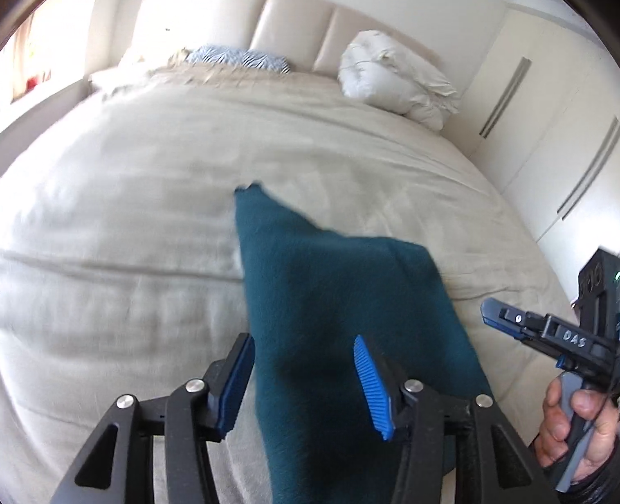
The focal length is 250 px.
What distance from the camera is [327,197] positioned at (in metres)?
0.372

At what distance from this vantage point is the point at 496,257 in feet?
1.642

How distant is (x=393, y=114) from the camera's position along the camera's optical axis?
125.0 centimetres

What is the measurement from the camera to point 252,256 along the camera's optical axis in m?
0.197

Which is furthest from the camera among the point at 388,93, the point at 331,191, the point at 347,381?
the point at 388,93

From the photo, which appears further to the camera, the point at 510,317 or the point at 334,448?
the point at 510,317

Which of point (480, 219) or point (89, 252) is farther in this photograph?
point (480, 219)

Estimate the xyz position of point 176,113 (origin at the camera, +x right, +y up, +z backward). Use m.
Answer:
(-0.303, 0.328, -0.455)

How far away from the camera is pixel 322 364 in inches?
5.74

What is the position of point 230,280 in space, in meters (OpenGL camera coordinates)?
(-0.076, -0.026, -0.229)

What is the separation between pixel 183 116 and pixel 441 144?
1.290 metres

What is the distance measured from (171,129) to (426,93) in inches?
55.57

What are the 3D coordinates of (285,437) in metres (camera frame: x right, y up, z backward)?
(-0.013, -0.101, -0.109)

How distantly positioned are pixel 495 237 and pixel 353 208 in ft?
1.731

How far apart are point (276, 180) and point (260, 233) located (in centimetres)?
17.7

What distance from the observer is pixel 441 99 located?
1174 millimetres

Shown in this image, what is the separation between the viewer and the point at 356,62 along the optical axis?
1.203 metres

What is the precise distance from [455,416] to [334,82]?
1921mm

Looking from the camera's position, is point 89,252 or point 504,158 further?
point 504,158

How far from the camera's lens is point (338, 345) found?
0.526 ft

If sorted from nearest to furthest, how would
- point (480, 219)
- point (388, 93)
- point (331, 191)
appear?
point (331, 191) < point (480, 219) < point (388, 93)

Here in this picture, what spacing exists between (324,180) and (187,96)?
52.1 centimetres

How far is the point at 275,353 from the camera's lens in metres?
0.141
